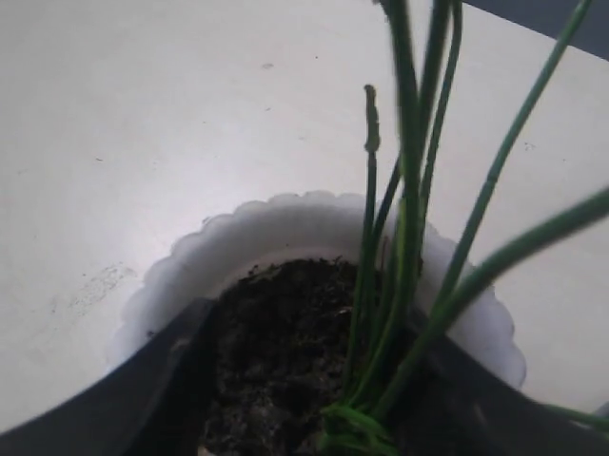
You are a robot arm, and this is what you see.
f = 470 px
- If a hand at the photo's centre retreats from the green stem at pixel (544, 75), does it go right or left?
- left
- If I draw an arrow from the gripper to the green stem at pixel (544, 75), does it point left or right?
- right
